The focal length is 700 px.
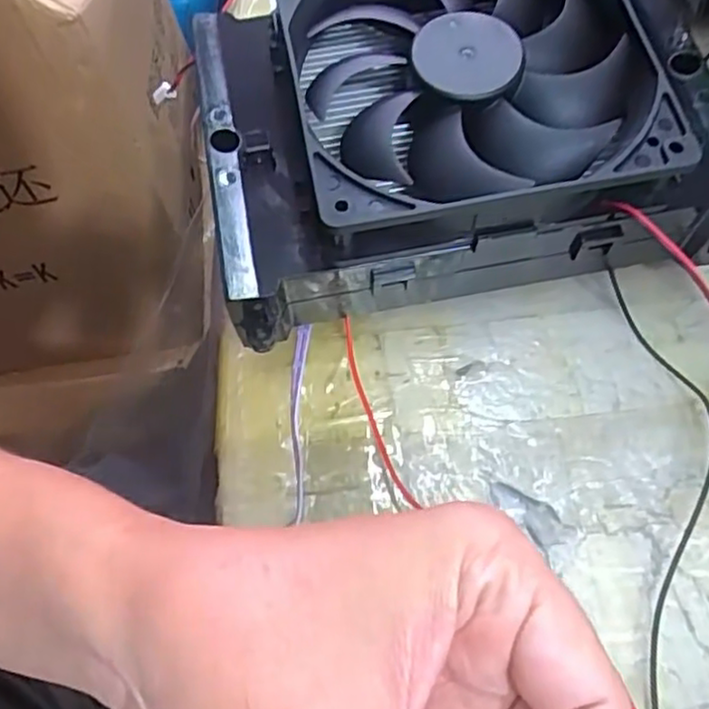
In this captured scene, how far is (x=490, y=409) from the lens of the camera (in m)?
0.264

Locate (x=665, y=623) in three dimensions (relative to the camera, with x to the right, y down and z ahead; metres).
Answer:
(0.099, 0.085, 0.226)

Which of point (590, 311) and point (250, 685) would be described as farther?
point (590, 311)

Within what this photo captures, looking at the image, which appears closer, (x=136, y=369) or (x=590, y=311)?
(x=590, y=311)

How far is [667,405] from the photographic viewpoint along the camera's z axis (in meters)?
0.260

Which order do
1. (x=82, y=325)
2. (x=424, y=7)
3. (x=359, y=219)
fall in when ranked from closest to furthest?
(x=359, y=219), (x=424, y=7), (x=82, y=325)

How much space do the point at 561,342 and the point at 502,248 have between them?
5.7 cm

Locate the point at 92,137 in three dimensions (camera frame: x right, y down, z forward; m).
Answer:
(-0.182, -0.151, 0.478)

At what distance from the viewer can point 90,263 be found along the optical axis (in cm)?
58.4

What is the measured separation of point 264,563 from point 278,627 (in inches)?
0.59

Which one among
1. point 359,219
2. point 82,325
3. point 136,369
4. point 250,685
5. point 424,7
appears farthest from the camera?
point 136,369

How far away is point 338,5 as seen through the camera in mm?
244

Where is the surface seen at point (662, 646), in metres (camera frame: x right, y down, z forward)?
(0.096, 0.091, 0.223)

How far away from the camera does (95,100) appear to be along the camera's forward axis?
0.460 m

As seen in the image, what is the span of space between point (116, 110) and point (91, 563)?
1.317ft

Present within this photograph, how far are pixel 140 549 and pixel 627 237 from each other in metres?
0.192

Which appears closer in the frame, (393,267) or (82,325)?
(393,267)

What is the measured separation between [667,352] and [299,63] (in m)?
0.176

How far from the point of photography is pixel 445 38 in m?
0.236

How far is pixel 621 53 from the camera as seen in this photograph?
234mm

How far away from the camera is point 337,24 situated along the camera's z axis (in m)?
0.247

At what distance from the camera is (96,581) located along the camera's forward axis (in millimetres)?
160

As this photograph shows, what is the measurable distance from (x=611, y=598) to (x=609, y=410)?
0.067 metres
